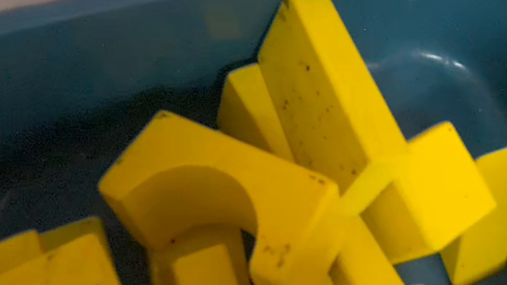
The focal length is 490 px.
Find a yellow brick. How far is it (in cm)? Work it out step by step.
Position in the image: (185, 179)
Endpoints: (125, 151), (330, 265)
Apparent span = √((330 − 125)² + (265 − 151)²) = 235 px
Physical span ≈ 6.3 cm
Distance from the camera = focal length × physical span ÷ apparent span = 490 × 6.3 ÷ 235 = 13.1 cm
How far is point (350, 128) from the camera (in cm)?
13.2
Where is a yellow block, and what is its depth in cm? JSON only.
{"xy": [478, 256], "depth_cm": 19.3}
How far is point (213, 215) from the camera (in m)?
0.14
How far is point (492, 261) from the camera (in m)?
0.20
